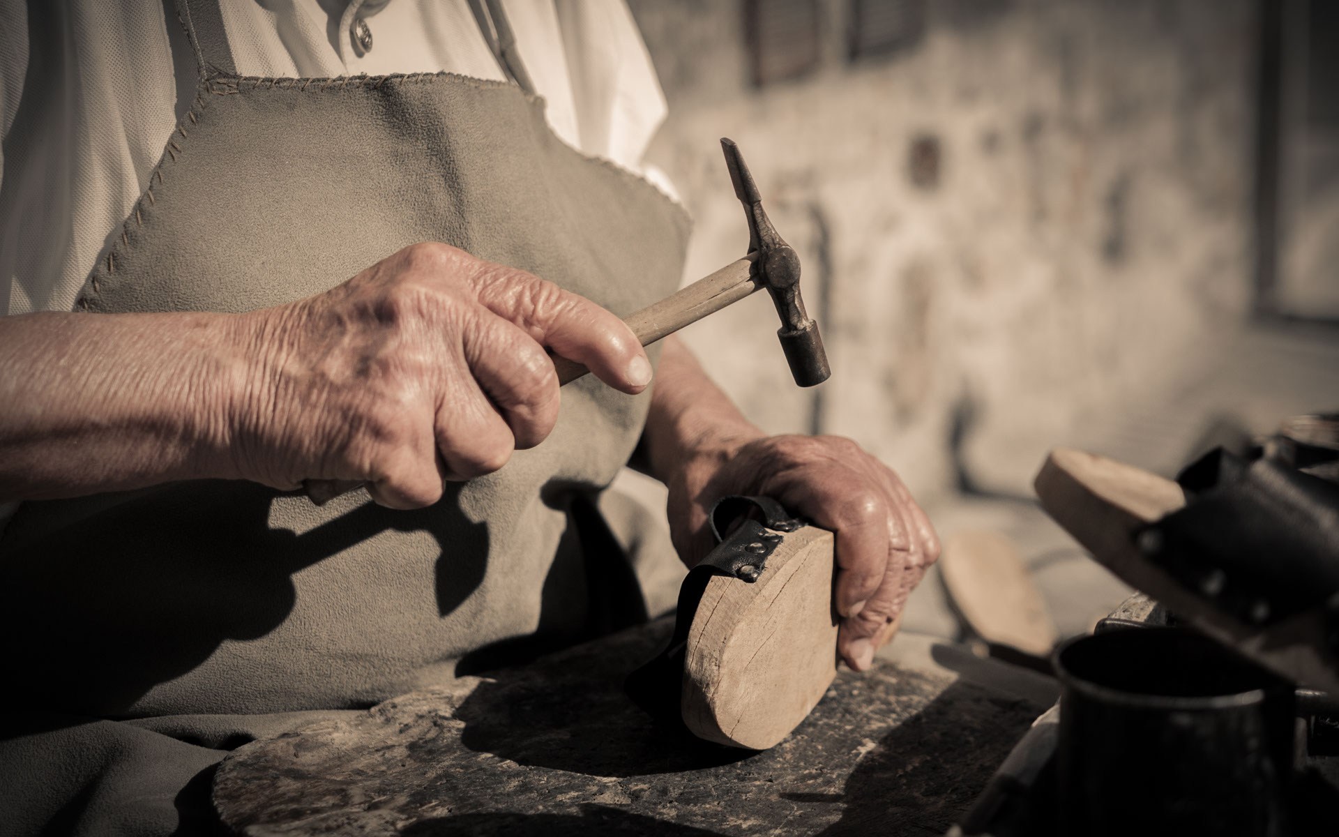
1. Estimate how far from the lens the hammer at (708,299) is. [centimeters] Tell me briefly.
The camera is 55.1 centimetres from the hammer at (708,299).
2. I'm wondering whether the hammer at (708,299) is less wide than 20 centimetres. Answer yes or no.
Yes
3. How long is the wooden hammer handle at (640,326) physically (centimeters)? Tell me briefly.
Roughly 23.3 centimetres at its longest.
